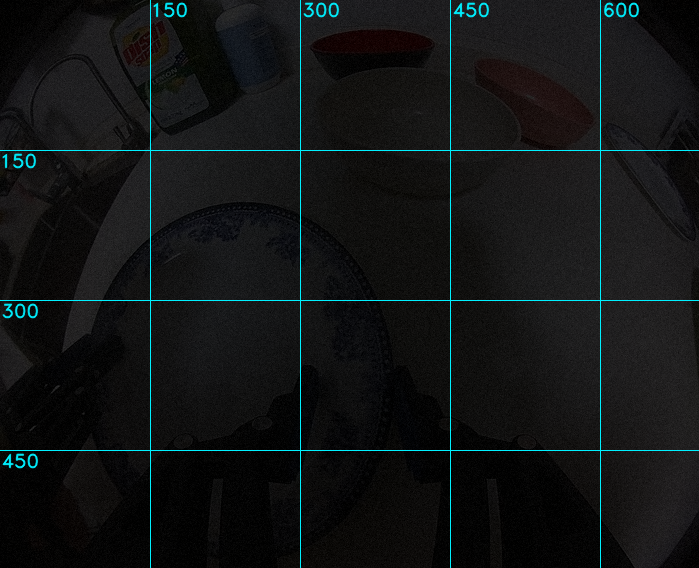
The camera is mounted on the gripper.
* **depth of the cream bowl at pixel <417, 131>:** 17.5 centimetres
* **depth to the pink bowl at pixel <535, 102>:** 12.6 centimetres
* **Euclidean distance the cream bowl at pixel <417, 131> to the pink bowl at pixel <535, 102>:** 10.2 centimetres
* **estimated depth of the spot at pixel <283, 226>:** 14.3 centimetres
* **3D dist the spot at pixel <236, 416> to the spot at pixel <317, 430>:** 4.4 centimetres
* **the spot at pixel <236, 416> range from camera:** 11.6 centimetres
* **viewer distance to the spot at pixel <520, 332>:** 12.5 centimetres
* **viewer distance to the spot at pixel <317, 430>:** 10.6 centimetres
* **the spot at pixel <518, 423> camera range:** 10.8 centimetres
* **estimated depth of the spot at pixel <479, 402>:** 11.5 centimetres
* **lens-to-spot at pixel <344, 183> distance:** 17.0 centimetres
